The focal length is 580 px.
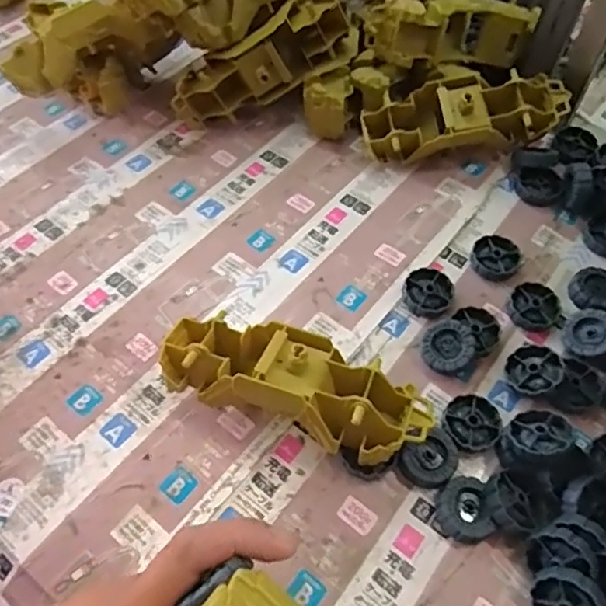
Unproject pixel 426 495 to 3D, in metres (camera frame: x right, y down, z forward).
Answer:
(0.081, 0.126, 0.379)

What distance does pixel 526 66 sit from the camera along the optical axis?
53.7cm

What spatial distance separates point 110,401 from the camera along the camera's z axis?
0.41m

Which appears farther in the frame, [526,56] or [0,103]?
[0,103]

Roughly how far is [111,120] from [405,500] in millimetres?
459

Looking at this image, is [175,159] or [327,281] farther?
[175,159]

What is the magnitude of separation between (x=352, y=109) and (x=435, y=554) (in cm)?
39.4

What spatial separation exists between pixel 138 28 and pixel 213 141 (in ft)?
0.39

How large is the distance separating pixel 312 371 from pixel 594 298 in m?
0.24

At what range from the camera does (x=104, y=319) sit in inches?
17.60

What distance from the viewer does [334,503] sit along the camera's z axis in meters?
0.37

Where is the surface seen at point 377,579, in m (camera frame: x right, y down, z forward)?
(0.045, 0.167, 0.350)

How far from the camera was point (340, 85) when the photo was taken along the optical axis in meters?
0.54

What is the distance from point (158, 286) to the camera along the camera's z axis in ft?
1.53

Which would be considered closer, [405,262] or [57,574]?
[57,574]

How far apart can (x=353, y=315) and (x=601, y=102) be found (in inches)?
14.57

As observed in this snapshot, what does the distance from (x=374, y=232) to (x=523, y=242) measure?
127 mm

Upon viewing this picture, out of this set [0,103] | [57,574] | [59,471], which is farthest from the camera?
[0,103]

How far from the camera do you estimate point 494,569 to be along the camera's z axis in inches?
14.07

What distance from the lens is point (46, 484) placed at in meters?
0.38

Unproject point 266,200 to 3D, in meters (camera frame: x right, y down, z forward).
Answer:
(-0.033, -0.093, 0.521)

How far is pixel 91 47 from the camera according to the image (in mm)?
525

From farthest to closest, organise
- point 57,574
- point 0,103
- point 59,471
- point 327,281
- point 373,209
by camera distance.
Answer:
point 0,103
point 373,209
point 327,281
point 59,471
point 57,574
